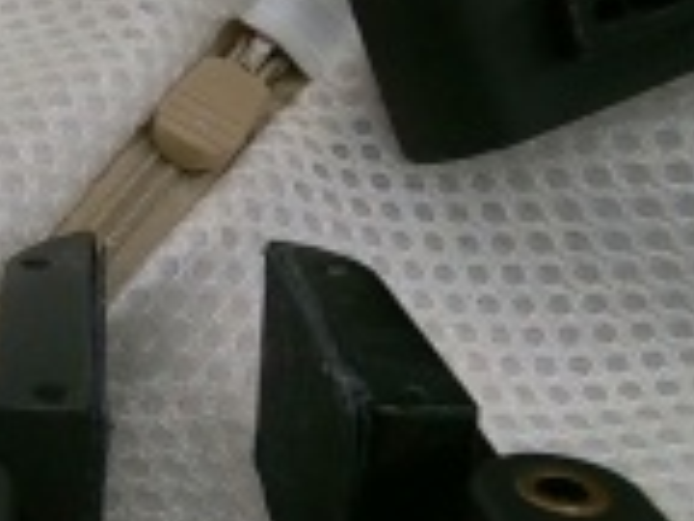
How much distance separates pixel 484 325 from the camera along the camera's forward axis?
0.404 ft

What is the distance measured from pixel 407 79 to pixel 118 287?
43 millimetres

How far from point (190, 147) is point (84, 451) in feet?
0.165

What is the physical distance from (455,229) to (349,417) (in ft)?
0.188

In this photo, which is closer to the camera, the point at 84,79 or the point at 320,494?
the point at 320,494

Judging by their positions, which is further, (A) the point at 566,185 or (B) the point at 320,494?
(A) the point at 566,185

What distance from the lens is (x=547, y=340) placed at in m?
0.124

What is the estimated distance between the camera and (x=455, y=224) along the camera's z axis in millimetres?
126

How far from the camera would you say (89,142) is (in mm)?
107

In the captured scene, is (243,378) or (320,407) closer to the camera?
(320,407)

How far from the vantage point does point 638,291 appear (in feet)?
0.420

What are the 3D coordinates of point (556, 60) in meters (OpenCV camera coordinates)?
(0.021, -0.022, 0.124)

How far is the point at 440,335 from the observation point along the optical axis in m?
0.122

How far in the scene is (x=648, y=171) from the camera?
13.2cm

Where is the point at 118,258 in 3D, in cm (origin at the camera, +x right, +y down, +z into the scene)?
(-2.3, 0.0, 10.4)

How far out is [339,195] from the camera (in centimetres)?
12.0

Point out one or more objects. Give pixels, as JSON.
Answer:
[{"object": "zip", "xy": [118, 219]}]
